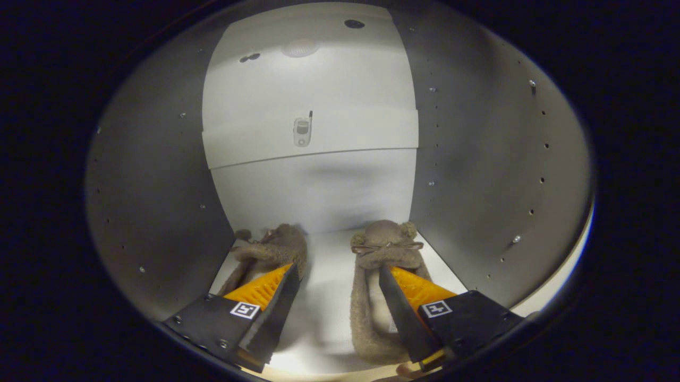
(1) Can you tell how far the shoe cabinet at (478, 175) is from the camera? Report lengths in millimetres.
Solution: 148 millimetres
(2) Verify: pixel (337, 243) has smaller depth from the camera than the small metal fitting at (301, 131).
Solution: nope
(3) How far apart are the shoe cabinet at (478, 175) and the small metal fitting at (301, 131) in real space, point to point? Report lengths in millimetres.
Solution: 234 millimetres
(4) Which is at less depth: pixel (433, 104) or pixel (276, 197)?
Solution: pixel (433, 104)
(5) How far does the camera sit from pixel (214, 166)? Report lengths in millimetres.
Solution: 217 millimetres
